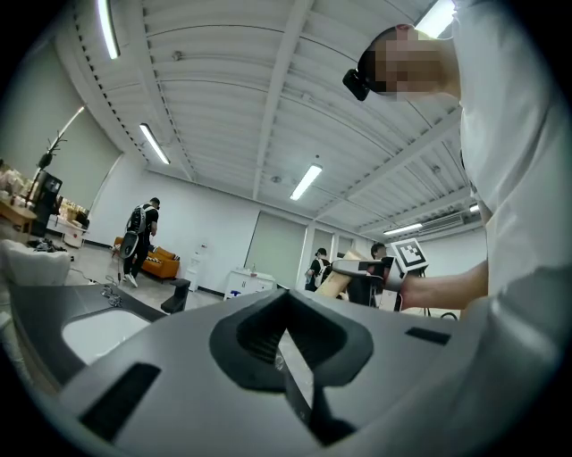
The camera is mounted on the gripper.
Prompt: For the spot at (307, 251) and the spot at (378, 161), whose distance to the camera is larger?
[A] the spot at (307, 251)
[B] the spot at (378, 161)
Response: A

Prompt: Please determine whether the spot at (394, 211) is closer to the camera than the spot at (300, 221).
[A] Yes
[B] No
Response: A

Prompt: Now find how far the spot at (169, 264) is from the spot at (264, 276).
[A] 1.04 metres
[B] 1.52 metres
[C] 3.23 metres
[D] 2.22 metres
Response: D

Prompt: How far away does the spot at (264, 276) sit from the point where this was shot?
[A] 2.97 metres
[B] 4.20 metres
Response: A

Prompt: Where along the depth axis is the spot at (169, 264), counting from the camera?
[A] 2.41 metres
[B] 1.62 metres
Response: A

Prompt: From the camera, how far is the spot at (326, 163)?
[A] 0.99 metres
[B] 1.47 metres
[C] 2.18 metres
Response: C

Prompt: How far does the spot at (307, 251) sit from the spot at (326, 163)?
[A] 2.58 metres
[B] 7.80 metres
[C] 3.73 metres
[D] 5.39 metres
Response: A

